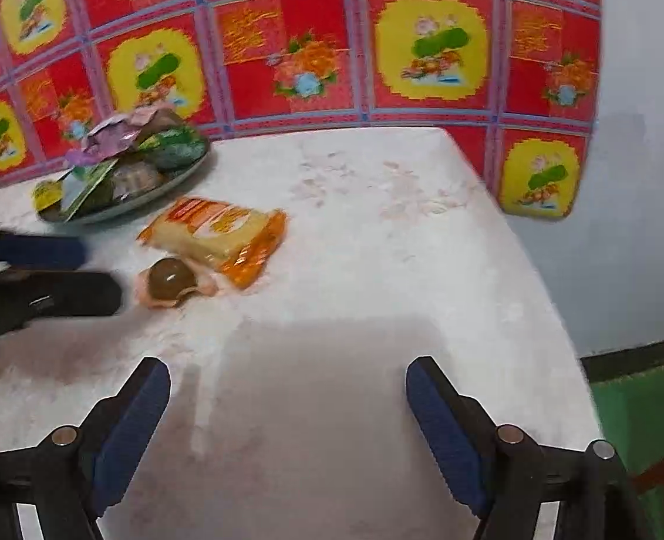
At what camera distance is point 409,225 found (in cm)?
20.0

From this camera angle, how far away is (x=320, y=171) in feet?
0.869

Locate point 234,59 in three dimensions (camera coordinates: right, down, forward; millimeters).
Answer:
(-93, -212, 310)

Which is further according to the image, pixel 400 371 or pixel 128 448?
pixel 400 371

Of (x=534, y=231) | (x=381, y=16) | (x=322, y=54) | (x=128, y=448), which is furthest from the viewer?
(x=534, y=231)

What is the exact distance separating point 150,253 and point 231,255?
75 mm

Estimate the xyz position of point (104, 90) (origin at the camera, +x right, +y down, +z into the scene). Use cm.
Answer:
(-25.7, -20.9, 31.9)

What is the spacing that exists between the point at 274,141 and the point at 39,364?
27.2 centimetres

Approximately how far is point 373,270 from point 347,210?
0.191 feet

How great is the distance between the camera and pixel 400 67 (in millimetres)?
315

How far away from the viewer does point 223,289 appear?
17.7cm

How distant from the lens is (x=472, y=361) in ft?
0.425

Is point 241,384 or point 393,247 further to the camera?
point 393,247

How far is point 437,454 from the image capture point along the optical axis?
8.9cm

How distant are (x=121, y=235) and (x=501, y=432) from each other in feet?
0.823

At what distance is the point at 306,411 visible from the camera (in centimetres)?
12.5

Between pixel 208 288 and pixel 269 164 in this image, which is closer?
pixel 208 288

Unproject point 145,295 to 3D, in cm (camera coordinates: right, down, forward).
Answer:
(-9.7, 1.4, 17.0)

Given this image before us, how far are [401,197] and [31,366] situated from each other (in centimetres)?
24.0

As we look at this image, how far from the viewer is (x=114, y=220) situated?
24.3 cm

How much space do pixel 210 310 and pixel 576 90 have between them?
16.94 inches

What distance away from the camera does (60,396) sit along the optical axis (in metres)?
0.126

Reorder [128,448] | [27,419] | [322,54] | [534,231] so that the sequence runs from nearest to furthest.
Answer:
[128,448], [27,419], [322,54], [534,231]
